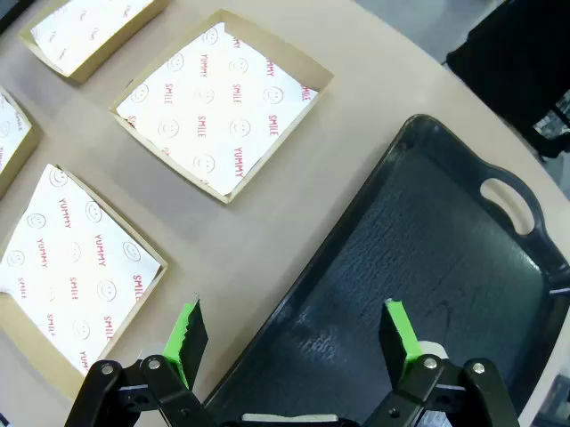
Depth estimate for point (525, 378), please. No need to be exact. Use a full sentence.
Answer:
The camera sees point (525, 378) at a depth of 25 centimeters.
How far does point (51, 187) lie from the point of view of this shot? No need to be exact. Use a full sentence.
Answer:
Seen from the camera, point (51, 187) lies at a depth of 23 centimeters.
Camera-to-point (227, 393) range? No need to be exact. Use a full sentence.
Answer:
Relative to the camera, point (227, 393) sits at a depth of 22 centimeters.
